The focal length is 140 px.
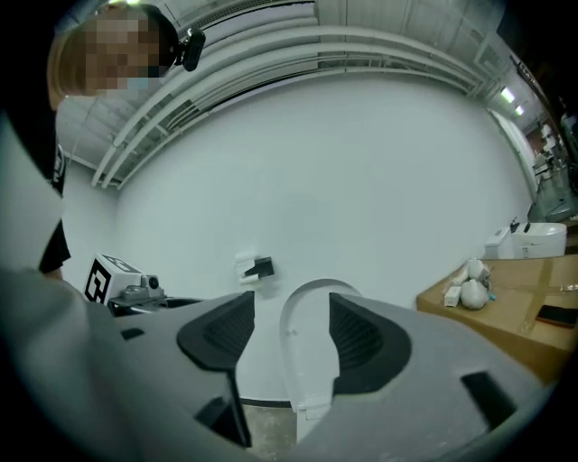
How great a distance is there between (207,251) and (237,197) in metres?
0.393

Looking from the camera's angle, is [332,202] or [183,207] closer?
[332,202]

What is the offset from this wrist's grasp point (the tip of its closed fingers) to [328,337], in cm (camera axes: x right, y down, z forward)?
(14.8, 36.2, 31.4)

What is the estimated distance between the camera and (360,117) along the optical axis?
77.5 cm

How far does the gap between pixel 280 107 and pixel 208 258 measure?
4.100ft

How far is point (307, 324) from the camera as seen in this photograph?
1.467 feet

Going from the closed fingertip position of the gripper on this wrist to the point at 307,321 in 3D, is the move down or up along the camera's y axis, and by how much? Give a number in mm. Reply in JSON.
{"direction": "down", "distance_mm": 305}

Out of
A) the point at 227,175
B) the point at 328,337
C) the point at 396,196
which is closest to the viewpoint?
the point at 328,337

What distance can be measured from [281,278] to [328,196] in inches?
19.98

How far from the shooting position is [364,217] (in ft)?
2.202

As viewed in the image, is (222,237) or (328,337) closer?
(328,337)

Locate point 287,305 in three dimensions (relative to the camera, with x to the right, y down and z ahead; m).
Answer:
(-0.011, 0.291, 0.461)

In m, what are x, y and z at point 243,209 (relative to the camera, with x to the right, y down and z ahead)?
(-0.282, -0.102, 0.783)

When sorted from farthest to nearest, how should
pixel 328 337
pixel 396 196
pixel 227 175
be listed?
1. pixel 227 175
2. pixel 396 196
3. pixel 328 337

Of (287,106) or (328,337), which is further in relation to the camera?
(287,106)

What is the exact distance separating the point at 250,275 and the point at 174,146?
1.548 m

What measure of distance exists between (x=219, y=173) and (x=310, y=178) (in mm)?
626

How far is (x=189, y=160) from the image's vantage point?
953 millimetres

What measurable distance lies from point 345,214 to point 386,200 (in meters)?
0.258

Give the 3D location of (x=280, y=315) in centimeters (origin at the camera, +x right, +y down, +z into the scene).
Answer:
(-3.7, 32.1, 44.1)

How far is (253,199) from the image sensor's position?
2.569 ft

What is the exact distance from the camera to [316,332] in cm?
43.2

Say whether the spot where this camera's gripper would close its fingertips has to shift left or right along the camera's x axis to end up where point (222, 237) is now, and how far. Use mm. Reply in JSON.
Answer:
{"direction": "left", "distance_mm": 406}

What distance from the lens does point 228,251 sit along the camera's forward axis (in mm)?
756

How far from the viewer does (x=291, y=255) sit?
0.699 meters

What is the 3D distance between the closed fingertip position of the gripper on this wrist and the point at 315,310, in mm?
455

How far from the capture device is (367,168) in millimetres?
710
